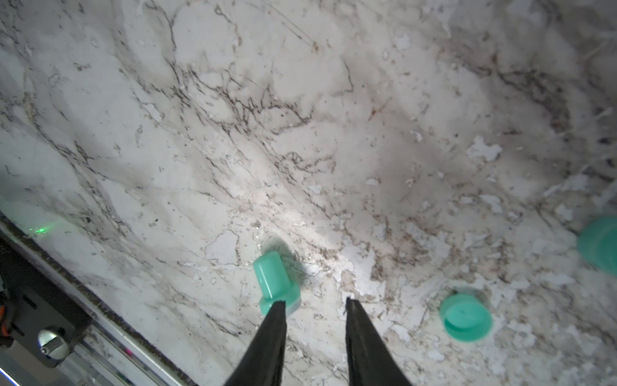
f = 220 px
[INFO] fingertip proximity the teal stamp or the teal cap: the teal stamp
